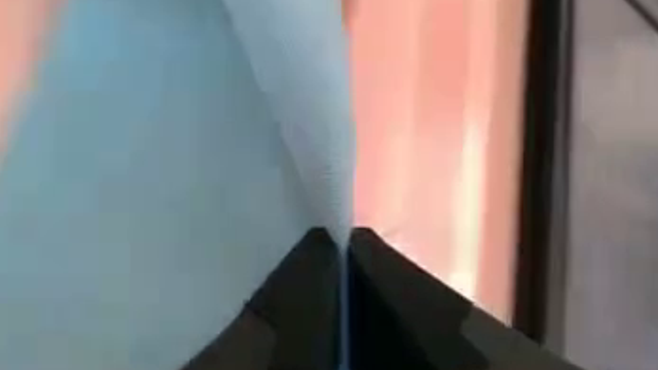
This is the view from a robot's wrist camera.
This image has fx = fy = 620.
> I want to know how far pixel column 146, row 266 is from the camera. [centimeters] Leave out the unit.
18.8
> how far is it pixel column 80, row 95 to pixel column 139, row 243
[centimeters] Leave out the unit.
4.8
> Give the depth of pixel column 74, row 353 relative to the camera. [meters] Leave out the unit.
0.171
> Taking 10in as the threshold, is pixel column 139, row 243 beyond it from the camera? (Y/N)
N
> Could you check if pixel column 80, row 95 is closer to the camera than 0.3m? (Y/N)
Y
